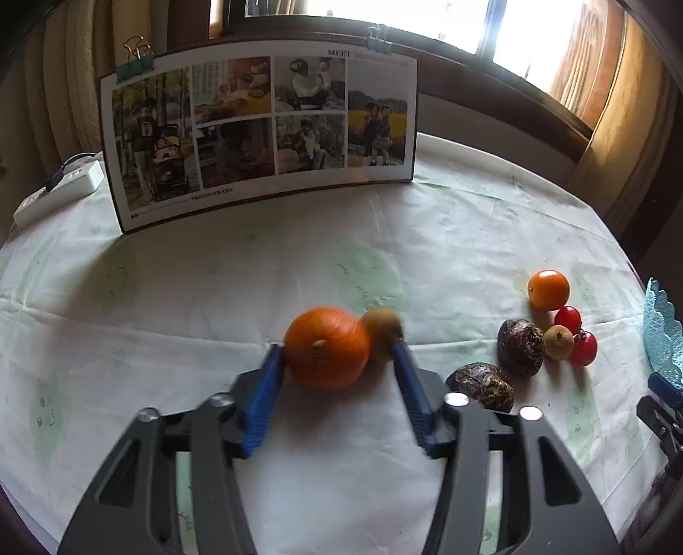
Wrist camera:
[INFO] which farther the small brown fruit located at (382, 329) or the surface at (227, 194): The surface at (227, 194).
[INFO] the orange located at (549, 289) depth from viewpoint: 6.2 inches.
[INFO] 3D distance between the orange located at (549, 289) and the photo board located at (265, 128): 10.2 inches.
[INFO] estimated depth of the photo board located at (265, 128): 7.0 inches.
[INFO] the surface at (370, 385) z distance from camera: 5.0 inches.
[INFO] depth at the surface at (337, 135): 8.2 inches.
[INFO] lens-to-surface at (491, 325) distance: 6.3 inches.
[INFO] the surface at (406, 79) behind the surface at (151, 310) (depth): 2.4 inches.
